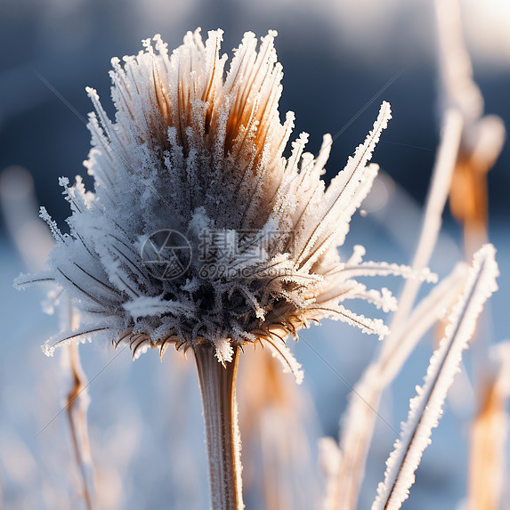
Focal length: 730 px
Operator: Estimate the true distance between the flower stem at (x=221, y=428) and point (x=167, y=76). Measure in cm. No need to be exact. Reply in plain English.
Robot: My estimate is 5 centimetres.
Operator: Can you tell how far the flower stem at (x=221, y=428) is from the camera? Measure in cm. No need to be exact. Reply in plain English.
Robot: Estimated at 11 centimetres.
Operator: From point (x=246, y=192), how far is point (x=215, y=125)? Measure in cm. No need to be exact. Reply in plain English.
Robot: That's roughly 1 centimetre.
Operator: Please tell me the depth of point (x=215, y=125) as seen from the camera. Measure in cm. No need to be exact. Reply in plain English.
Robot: The depth is 11 centimetres.
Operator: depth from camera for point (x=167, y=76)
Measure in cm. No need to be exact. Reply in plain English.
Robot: Maybe 11 centimetres.
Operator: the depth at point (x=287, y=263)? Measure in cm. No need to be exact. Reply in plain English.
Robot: Point (x=287, y=263) sits about 10 centimetres away.
